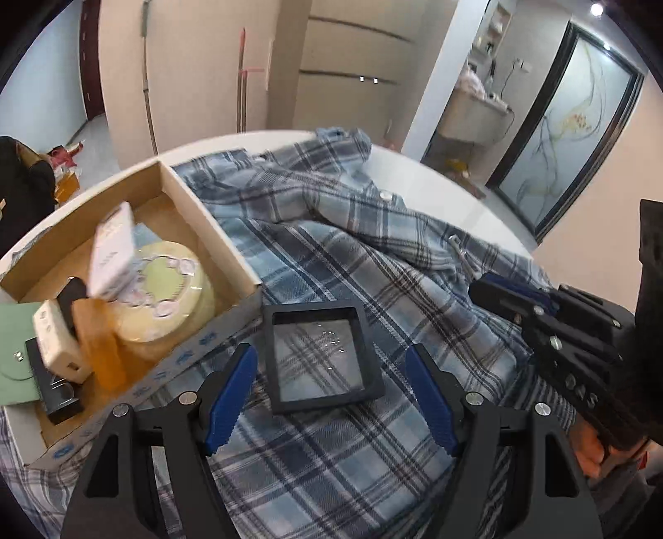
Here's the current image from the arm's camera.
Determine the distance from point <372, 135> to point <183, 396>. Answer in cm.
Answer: Straight line: 140.5 centimeters.
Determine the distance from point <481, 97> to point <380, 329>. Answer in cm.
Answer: Straight line: 185.2 centimeters.
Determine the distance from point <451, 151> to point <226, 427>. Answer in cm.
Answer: Straight line: 276.2 centimeters.
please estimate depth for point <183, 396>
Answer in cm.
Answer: 7.0 centimeters.
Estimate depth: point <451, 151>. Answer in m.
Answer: It's about 2.129 meters away.
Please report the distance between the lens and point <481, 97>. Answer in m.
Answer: That's 1.145 meters.
